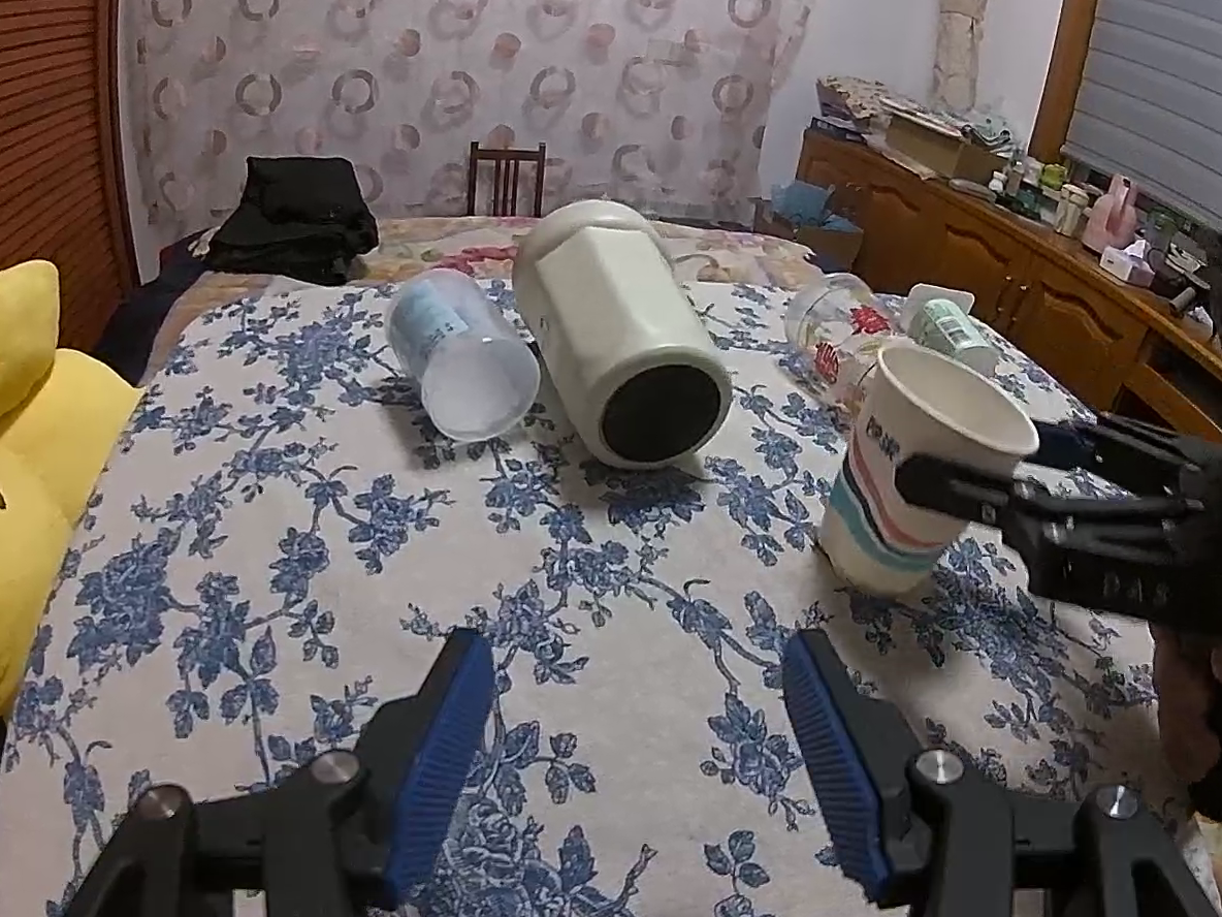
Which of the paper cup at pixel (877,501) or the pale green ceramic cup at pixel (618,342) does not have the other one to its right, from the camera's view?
the paper cup

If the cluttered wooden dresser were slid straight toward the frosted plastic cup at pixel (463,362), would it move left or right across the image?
left

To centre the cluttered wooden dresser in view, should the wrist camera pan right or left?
right

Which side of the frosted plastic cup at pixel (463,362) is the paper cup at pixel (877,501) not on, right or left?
left

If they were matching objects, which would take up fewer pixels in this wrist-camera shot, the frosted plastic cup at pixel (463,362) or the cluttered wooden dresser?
the cluttered wooden dresser

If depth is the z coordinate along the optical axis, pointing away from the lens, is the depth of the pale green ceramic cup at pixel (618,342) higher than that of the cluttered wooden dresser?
no

